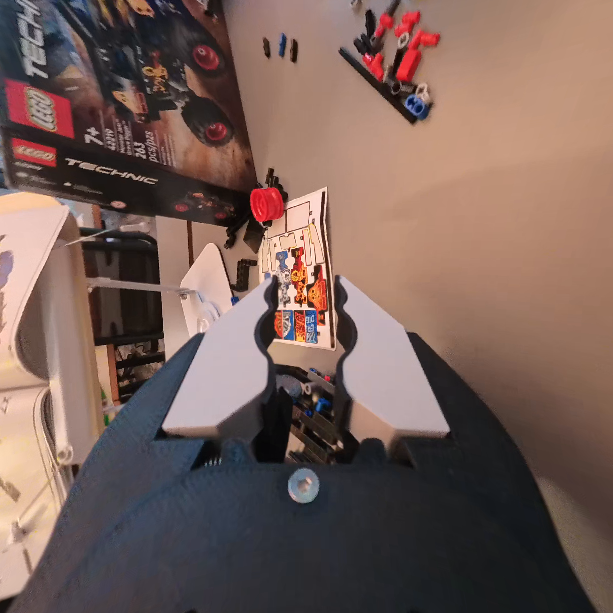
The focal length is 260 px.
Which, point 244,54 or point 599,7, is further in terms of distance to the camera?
point 244,54

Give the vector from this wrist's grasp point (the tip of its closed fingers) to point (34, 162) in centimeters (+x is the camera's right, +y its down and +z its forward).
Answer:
(-18.9, -8.5, 2.7)

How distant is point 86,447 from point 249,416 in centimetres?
27.0

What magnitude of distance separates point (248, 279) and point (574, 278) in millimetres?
281

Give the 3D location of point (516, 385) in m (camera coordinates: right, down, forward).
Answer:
(0.118, 0.044, 0.144)

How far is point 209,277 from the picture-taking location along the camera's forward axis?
379 millimetres

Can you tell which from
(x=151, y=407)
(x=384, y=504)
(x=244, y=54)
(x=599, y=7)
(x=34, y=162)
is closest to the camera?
(x=384, y=504)

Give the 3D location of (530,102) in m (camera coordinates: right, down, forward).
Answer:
(0.113, -0.103, 0.130)

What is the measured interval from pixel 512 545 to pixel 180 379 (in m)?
0.080

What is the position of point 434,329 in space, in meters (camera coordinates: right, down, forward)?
(0.086, 0.015, 0.172)

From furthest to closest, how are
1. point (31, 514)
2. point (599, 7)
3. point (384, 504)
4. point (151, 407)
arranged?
point (31, 514), point (599, 7), point (151, 407), point (384, 504)

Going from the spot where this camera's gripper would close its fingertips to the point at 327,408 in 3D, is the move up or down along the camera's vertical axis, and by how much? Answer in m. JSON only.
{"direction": "down", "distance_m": 0.089}

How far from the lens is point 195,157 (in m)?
0.241

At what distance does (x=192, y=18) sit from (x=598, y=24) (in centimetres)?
34.4

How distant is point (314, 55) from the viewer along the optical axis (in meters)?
0.221

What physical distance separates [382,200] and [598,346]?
0.144m

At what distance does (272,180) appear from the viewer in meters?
0.265

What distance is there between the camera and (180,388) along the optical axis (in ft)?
0.238

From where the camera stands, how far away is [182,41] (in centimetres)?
25.6

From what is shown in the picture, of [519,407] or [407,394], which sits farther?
[519,407]

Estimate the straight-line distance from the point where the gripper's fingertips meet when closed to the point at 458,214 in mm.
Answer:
101

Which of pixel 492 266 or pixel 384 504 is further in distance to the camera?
pixel 492 266

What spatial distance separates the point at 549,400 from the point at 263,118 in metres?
0.333

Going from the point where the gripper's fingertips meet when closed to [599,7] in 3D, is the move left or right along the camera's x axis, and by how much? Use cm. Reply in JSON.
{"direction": "right", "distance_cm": 12.8}

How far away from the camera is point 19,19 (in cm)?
17.0

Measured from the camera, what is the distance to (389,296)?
192 mm

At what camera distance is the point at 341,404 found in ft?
0.241
